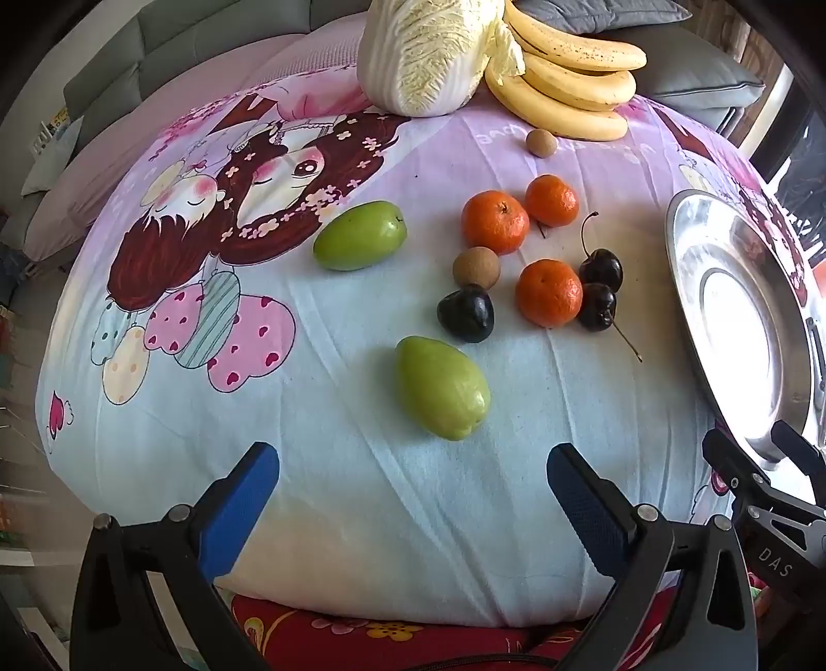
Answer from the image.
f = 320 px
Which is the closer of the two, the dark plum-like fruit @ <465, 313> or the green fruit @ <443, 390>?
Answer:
the green fruit
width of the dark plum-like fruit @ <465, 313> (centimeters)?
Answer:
2.7 centimeters
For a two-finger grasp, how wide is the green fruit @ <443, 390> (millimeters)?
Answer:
36 millimeters
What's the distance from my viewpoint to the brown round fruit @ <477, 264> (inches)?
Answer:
6.3 inches
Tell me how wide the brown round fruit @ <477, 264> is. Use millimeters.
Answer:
26 millimeters
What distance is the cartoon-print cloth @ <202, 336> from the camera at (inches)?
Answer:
7.0 inches
